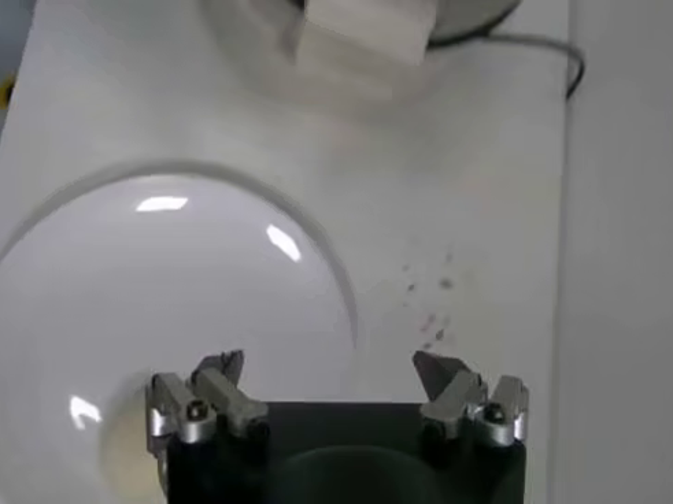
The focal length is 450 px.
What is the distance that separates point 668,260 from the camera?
446 mm

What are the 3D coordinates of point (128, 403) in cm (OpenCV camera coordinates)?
(-18.1, 13.2, 37.7)

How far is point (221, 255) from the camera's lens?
0.415 meters

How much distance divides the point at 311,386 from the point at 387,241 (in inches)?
6.67

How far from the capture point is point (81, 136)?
395 mm

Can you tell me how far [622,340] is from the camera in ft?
1.559

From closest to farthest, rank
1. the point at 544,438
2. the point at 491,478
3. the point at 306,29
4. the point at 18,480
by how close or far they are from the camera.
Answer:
the point at 491,478
the point at 306,29
the point at 18,480
the point at 544,438

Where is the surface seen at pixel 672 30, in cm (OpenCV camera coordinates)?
(34.7, -22.9, 48.5)

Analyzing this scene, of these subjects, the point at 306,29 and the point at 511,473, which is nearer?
the point at 511,473

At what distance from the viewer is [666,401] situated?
1.394 ft

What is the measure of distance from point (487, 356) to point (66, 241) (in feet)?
1.441

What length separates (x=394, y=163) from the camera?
0.499 m

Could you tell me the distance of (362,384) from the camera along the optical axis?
1.500ft

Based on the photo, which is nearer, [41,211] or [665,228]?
[41,211]

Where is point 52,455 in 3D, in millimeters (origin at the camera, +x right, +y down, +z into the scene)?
(-235, 168, 354)

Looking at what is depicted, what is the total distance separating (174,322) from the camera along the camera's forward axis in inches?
15.74

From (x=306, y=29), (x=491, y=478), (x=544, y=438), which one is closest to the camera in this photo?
(x=491, y=478)

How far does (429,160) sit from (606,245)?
220 millimetres

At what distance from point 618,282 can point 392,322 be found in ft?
0.801

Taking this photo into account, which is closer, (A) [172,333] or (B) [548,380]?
(A) [172,333]

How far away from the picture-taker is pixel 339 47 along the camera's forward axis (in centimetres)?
29.3

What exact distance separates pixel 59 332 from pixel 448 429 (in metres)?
0.346

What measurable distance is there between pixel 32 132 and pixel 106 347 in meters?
0.203
